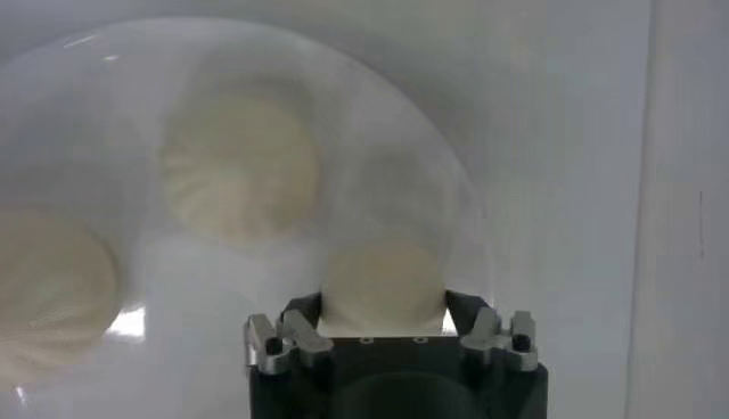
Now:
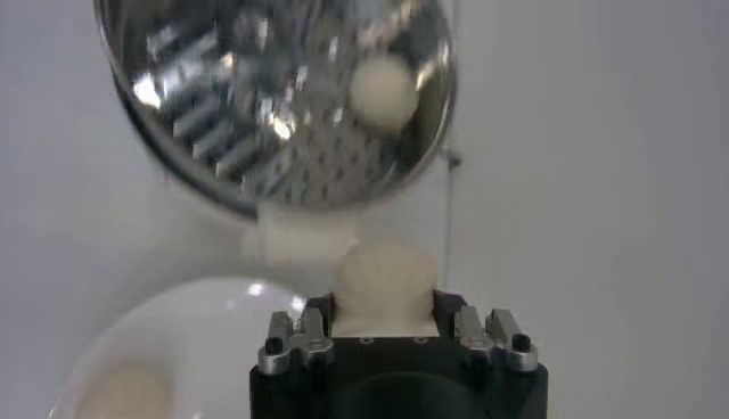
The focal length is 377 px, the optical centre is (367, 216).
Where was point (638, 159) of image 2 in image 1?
out of view
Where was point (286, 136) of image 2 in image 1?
out of view
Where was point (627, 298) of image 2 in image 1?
out of view
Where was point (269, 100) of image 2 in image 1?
out of view
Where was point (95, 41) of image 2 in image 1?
out of view
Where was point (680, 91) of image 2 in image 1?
out of view
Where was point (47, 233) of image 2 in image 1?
out of view
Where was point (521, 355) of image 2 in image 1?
on the gripper
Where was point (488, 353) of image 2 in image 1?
on the gripper
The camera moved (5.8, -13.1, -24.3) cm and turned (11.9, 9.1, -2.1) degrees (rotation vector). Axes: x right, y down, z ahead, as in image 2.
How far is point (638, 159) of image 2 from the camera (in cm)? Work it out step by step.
In image 1: out of view, so can't triangulate
Depth ≈ 85.3 cm
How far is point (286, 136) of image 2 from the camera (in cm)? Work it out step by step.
In image 1: out of view, so can't triangulate
Depth ≈ 35.6 cm
